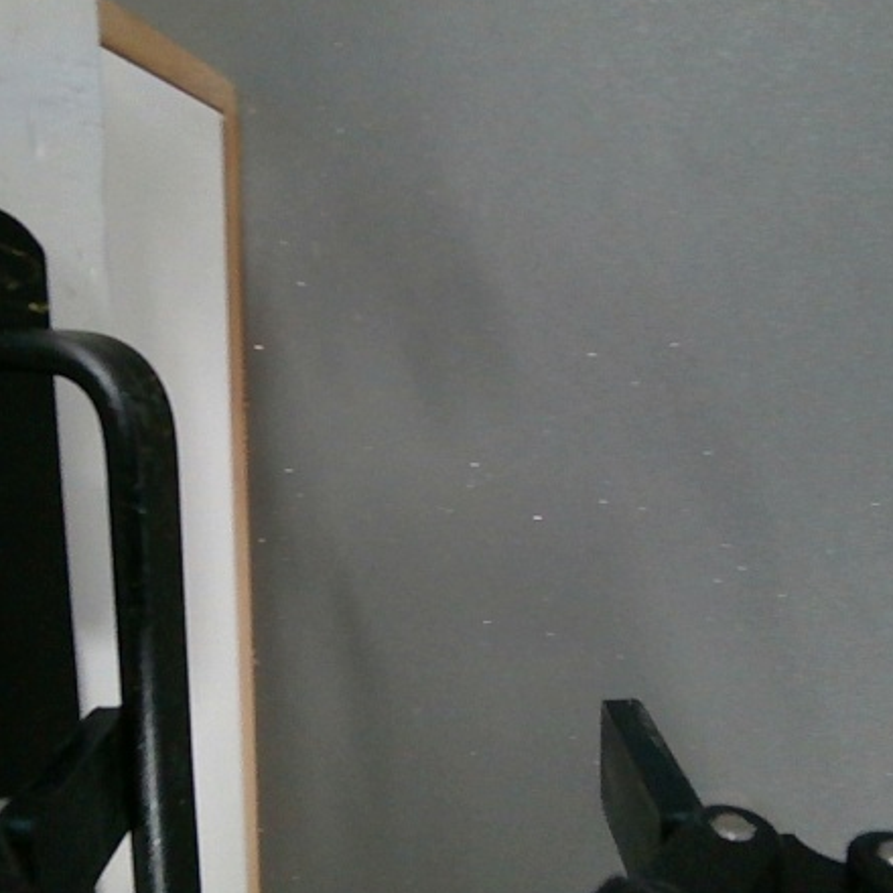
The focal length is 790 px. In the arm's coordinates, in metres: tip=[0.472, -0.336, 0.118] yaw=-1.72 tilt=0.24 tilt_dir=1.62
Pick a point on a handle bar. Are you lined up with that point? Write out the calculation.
Handle bar: at (155, 611)
Spot straight below the gripper: (480, 579)
Error right in the image ≈ -0.024 m
Error up in the image ≈ 0.042 m, after correcting for the viewing angle (in raw pixels, the point is below the landing spot)
Image right, in the arm's axes = (cos(yaw), sin(yaw)) = (cos(-1.72), sin(-1.72)) = (-0.149, -0.989)
Image up, in the arm's axes = (-sin(yaw), cos(yaw)) = (0.989, -0.149)
Move = error right * image right + error up * image up = -0.024 * (-0.149, -0.989) + 0.042 * (0.989, -0.149) = (0.045, 0.017) m
Goal = tip + move = (0.472, -0.336) + (0.045, 0.017) = (0.517, -0.319) m
Length of the move = sqrt(0.045^2 + 0.017^2) = 0.048 m
Lined up (within 0.02 m)? 0.048 >= 0.02, so no
